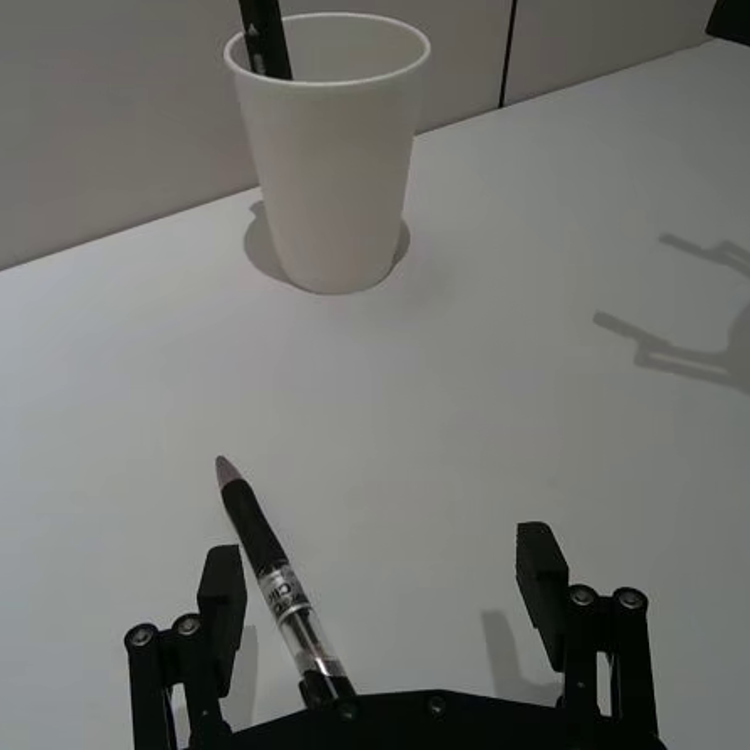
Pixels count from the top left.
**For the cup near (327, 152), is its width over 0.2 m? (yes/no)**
No.

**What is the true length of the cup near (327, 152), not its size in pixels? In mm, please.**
Around 128 mm.

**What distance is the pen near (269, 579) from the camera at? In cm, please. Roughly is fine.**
Around 22 cm.

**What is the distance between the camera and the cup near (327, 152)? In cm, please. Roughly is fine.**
Around 28 cm.

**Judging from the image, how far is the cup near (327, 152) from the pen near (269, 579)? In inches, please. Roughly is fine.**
Around 7 in.

